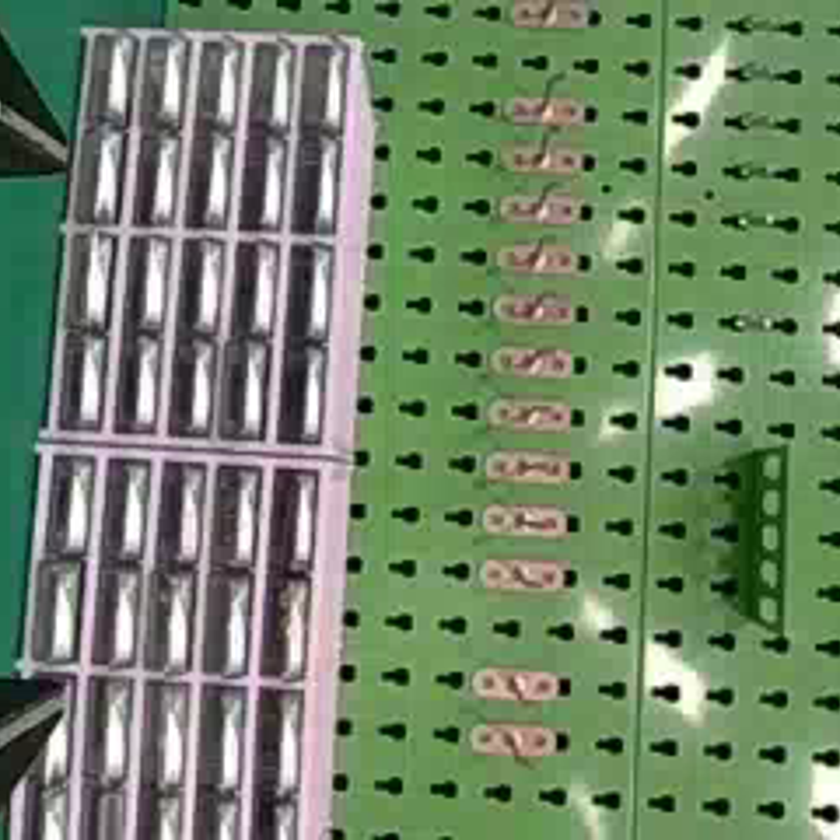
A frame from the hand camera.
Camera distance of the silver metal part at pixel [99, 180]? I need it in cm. 57.0 cm, roughly.
